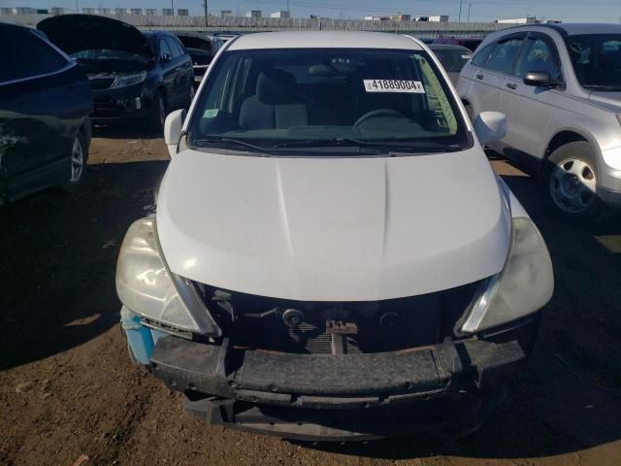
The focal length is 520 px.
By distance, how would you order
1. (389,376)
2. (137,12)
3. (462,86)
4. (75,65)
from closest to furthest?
(389,376) < (75,65) < (462,86) < (137,12)

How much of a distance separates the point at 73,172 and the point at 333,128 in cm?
372

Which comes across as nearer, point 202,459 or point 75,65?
point 202,459

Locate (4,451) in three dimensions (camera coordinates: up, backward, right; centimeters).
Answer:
(-102, -242, -142)

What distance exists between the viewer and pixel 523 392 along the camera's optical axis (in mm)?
2848

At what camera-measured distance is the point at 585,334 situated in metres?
3.37

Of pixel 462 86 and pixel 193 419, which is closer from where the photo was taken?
pixel 193 419

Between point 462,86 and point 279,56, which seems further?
point 462,86

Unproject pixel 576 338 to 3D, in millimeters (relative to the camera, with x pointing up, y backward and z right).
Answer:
(-673, -3328, 1703)

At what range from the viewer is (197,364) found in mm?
2047

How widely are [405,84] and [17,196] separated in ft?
11.2

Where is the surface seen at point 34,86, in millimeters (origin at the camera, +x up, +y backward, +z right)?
(1344, -4789, -2541)

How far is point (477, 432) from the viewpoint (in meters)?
2.58

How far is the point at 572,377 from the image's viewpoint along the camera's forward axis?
2.97 metres

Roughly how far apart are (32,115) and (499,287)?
429 cm

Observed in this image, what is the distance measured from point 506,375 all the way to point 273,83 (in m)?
2.32

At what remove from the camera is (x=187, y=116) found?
3.27m

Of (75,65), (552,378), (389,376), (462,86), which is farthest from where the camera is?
(462,86)

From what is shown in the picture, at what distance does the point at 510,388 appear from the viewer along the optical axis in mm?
2867

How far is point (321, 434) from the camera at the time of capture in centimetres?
215

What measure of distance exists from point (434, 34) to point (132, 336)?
37.6 meters

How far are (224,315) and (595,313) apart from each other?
9.04ft

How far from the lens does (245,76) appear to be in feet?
11.7
